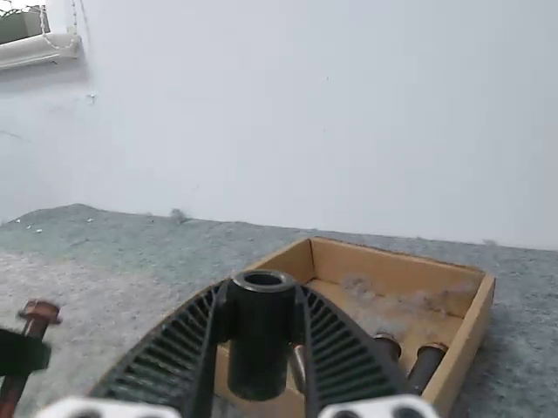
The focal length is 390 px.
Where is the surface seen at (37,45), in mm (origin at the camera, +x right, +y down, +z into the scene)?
(-295, -199, 491)

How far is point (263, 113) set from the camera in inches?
16.52

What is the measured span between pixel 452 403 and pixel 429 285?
9.5cm

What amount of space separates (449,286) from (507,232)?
0.469 feet

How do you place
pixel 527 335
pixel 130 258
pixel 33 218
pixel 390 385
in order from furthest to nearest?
1. pixel 33 218
2. pixel 130 258
3. pixel 527 335
4. pixel 390 385

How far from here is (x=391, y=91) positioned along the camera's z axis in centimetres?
36.5

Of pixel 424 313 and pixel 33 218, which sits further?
pixel 33 218

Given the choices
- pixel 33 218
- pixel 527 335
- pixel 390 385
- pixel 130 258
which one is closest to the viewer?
pixel 390 385

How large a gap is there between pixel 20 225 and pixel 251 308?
1.834ft

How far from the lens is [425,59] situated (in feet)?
1.134

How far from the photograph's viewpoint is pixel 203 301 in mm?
107

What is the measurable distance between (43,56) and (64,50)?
38 millimetres

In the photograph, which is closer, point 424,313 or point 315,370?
point 315,370

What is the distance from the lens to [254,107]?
0.422 meters

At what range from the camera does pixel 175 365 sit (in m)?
0.085

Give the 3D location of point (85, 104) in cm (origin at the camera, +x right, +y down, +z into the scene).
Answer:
(-24.2, -13.1, 50.9)

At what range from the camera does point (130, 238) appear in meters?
0.460

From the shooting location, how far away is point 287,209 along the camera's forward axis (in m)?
0.450

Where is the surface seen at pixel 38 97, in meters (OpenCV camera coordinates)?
(-0.318, -0.146, 0.536)

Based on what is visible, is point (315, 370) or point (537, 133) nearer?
point (315, 370)

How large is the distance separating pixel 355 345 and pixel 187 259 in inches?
12.63

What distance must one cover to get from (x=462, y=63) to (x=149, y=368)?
0.350 meters

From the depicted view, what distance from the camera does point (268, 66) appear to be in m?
0.401
